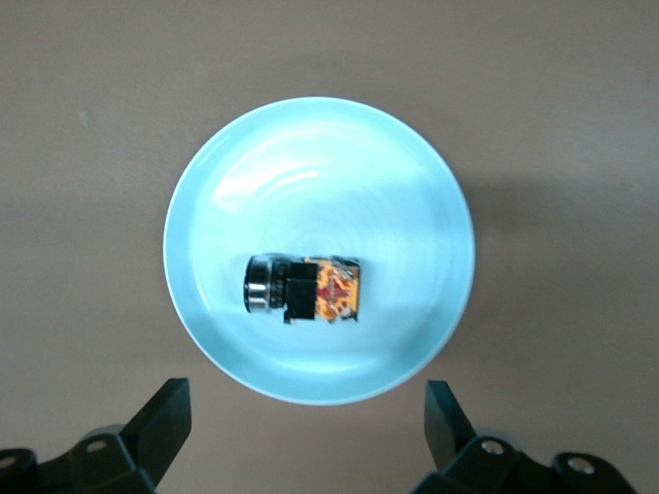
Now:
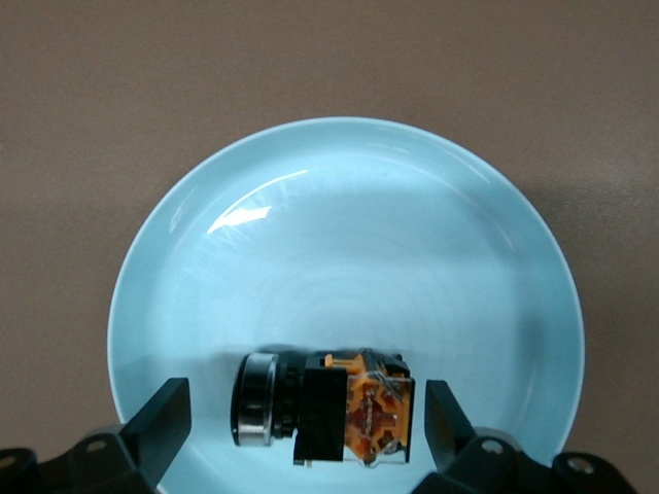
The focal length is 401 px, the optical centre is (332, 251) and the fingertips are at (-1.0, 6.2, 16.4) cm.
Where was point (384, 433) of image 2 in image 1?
[341, 303]
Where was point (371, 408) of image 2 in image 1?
[333, 287]
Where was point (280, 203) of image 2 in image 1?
[277, 157]
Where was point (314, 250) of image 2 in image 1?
[302, 190]
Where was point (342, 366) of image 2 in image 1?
[315, 262]
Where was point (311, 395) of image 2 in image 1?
[295, 278]
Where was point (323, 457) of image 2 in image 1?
[302, 316]
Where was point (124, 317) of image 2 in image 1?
[174, 233]
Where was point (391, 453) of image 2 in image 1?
[346, 316]
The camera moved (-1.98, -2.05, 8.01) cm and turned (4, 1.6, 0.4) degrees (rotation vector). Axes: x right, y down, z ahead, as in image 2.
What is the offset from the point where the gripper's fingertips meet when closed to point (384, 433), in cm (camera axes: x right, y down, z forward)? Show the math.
Match in image 1: (341, 303)
Lens distortion: small
Corrected for the turn = (341, 303) rotated by (-4, -1.6, -0.4) degrees = (330, 332)
Parallax in y = 332 - 433 = -101 px
Pixels from centre = 332 - 251 = 81 px
Depth = (focal length · move down - pixels from centre · move ahead) / parallax = (401 · (-2.05) - 81 · 8.01) / (-101) = (-822.05 - 648.81) / (-101) = -1470.86 / (-101) = 14.6 cm
Right of the camera = (x - centre x) · depth / focal length = (384 - 332) · 14.6 / 401 = 1.9 cm
Down from the camera = (y - centre y) · depth / focal length = (433 - 251) · 14.6 / 401 = 6.6 cm
From the fingertips = (right, down, depth) - fingertips = (1.9, 6.6, 14.6) - (-1.0, 6.2, 16.4) = (2.9, 0.4, -1.8) cm
Between the fingers? maybe
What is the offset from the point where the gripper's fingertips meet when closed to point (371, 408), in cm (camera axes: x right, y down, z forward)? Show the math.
Match in image 1: (333, 287)
Lens distortion: small
Corrected for the turn = (333, 287) rotated by (-4, -1.6, -0.4) degrees = (322, 315)
Parallax in y = 315 - 408 = -93 px
Pixels from centre = 315 - 251 = 64 px
Depth = (focal length · move down - pixels from centre · move ahead) / parallax = (401 · (-2.05) - 64 · 8.01) / (-93) = (-822.05 - 512.64) / (-93) = -1334.69 / (-93) = 14.4 cm
Right of the camera = (x - centre x) · depth / focal length = (371 - 332) · 14.4 / 401 = 1.4 cm
Down from the camera = (y - centre y) · depth / focal length = (408 - 251) · 14.4 / 401 = 5.6 cm
From the fingertips = (right, down, depth) - fingertips = (1.4, 5.6, 14.4) - (-1.0, 6.2, 16.4) = (2.4, -0.6, -2.0) cm
Between the fingers? maybe
